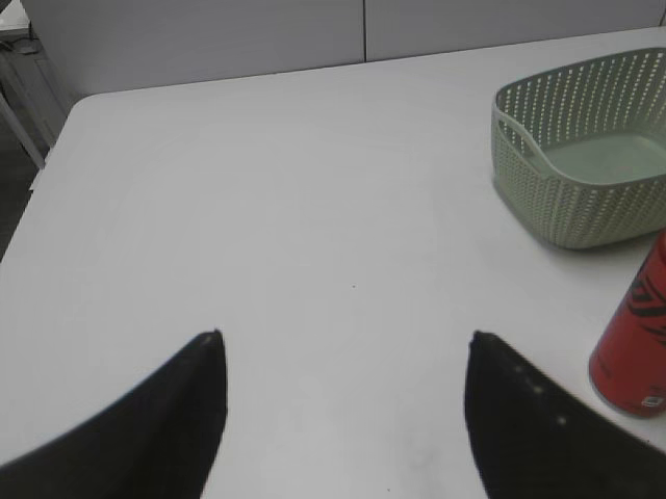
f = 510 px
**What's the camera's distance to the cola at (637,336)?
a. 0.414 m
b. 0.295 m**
b

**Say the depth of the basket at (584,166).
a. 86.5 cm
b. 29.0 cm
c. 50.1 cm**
c

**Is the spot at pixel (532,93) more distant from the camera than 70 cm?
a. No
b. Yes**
a

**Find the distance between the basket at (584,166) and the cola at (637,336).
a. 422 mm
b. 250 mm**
b

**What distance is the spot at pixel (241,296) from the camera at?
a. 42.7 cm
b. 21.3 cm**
a

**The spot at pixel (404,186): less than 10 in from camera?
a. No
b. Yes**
a

